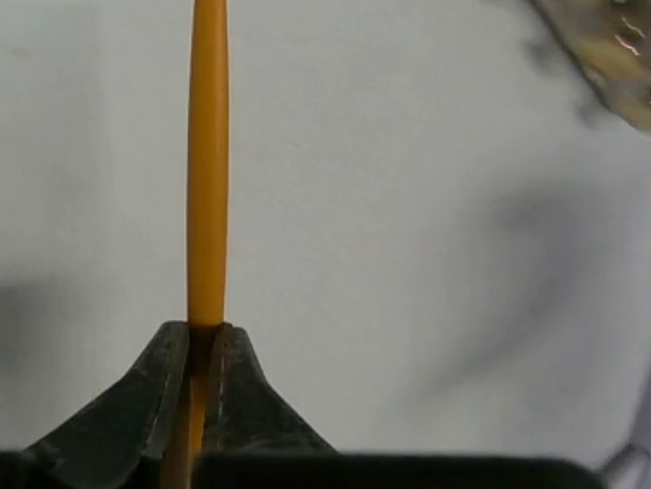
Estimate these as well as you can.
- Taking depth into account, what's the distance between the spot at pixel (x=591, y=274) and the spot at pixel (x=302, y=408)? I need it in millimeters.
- 297 millimeters
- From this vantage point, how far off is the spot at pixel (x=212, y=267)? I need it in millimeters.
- 135 millimeters
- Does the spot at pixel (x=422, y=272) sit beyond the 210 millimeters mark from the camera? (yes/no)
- yes
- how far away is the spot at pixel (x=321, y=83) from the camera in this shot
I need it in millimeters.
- 239 millimeters
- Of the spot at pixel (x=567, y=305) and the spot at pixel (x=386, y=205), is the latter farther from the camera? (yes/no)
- no
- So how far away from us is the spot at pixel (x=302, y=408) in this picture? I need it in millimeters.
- 289 millimeters
